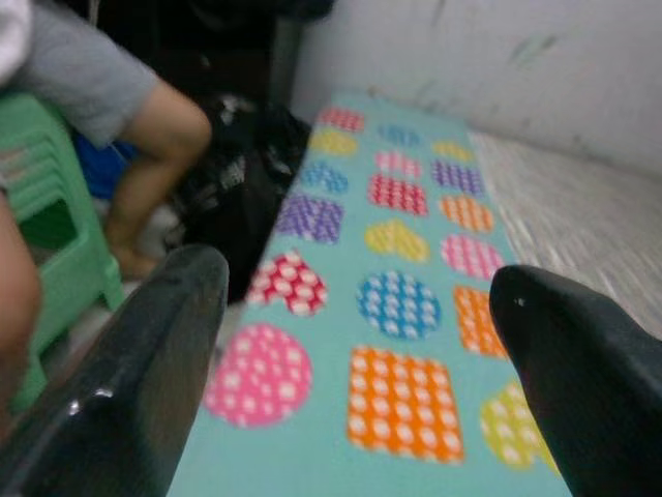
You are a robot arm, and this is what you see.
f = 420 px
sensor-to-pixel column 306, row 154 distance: 39.3 inches
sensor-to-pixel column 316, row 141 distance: 41.3 inches
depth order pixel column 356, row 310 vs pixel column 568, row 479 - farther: Pixel column 356, row 310
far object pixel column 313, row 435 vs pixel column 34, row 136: Pixel column 34, row 136
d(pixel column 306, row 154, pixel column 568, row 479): 38.0 inches
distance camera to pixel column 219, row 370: 19.5 inches
